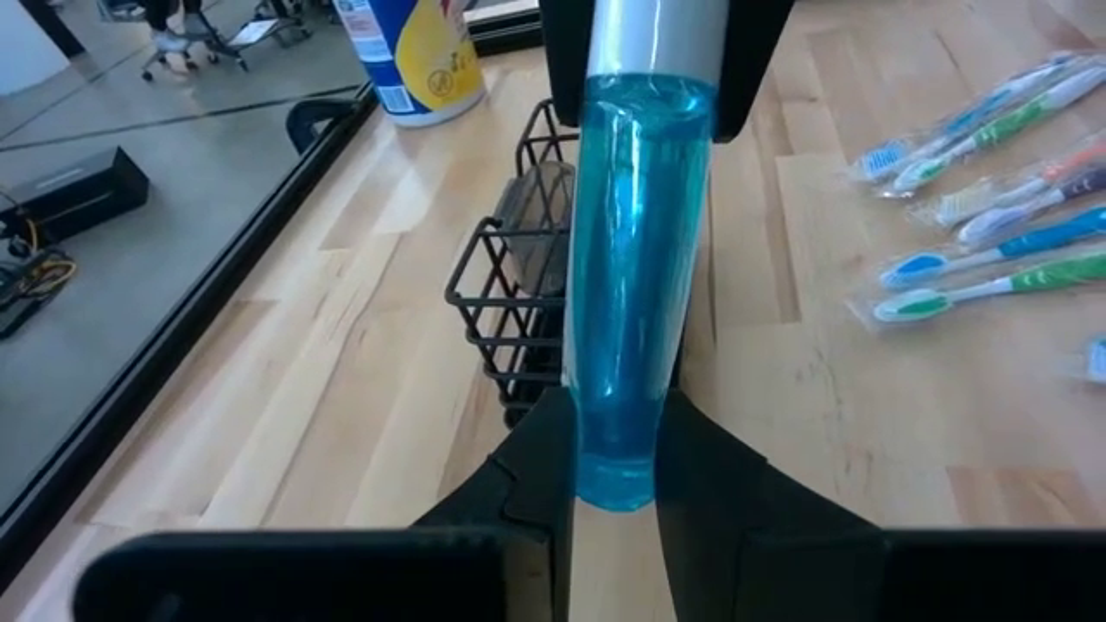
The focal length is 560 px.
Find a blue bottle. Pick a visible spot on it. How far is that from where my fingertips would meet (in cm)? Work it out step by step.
Where the fingertips would meet: at (609, 414), depth ≈ 11.0 cm
Blue bottle: at (659, 37), depth ≈ 9.8 cm
Forward = object depth − fingertip depth = 9.8 − 11.0 = -1.2 cm
Right of the fingertips ≈ 0.8 cm
Down from the fingertips ≈ -6.8 cm
Total distance = √(forward² + right² + down²) = √((-1.2)² + 0.8² + (-6.8)²) = 7.0 cm
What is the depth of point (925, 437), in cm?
22.1
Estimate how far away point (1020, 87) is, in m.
0.34
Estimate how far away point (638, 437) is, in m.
0.10
